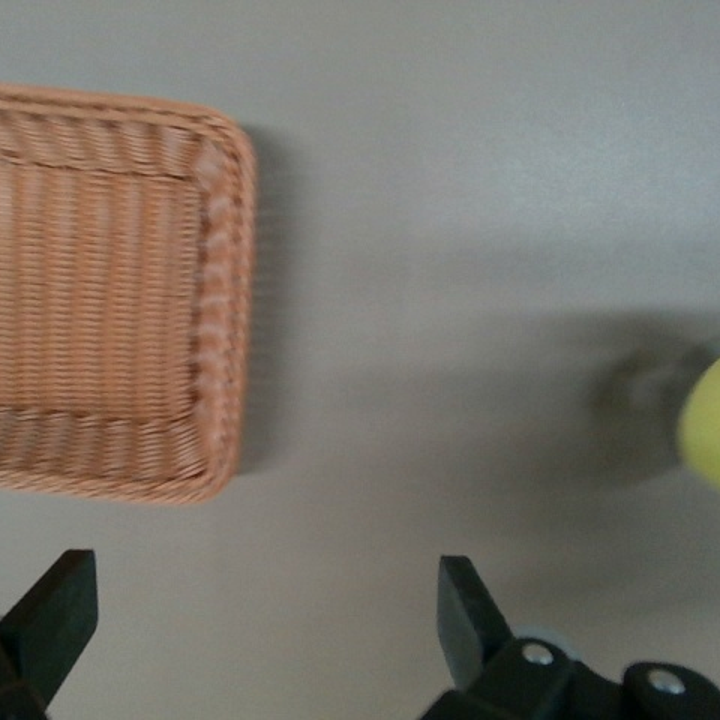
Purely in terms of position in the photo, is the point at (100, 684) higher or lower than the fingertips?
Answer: lower
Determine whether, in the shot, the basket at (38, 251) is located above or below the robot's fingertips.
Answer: above
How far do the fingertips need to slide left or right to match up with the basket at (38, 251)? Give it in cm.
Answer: left: 17.5 centimeters
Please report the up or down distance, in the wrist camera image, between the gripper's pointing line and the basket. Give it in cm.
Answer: up: 12.1 centimeters
